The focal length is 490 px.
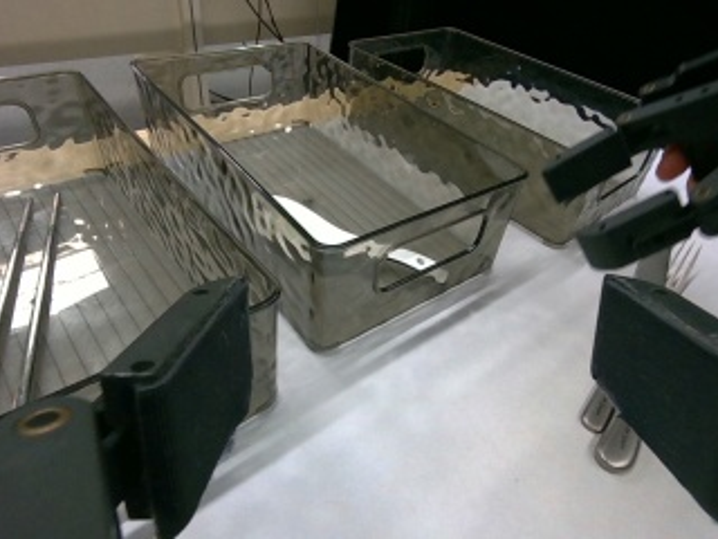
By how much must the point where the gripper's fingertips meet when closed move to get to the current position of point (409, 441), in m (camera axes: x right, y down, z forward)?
(0.009, 0.076, 0.123)

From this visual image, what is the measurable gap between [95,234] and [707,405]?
346 millimetres

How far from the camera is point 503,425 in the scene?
0.246 metres

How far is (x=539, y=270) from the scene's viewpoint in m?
0.346

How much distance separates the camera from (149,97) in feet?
1.192

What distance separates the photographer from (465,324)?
29.9 cm

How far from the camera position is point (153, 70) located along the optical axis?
1.268ft

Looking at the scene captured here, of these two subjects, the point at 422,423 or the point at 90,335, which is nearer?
the point at 422,423

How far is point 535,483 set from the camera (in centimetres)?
22.4

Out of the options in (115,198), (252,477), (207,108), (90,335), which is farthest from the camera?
(207,108)

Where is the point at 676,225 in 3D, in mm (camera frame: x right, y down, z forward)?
(128, -18, 189)

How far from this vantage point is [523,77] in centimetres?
49.0

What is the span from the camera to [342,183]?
40.6 centimetres

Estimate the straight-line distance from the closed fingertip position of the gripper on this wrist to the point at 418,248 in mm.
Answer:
234

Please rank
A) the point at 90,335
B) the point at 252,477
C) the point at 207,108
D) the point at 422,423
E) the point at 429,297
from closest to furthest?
the point at 252,477, the point at 422,423, the point at 90,335, the point at 429,297, the point at 207,108

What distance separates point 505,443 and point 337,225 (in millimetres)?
192

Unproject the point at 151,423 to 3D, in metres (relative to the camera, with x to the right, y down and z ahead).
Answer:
(-0.028, 0.021, 0.068)

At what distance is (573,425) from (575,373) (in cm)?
3.7

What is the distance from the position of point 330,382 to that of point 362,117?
0.797ft

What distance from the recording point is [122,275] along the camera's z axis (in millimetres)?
302

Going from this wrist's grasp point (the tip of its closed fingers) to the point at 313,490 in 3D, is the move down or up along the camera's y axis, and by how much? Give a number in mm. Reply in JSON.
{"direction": "down", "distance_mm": 89}

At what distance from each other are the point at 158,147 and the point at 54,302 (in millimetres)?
158

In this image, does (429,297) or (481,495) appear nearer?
(481,495)

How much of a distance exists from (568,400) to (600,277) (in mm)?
124

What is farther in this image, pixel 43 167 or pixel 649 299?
pixel 43 167

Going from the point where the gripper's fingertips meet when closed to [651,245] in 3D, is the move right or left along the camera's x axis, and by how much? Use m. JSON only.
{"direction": "right", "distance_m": 0.105}

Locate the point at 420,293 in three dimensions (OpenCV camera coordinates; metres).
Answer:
(0.038, 0.014, 0.295)
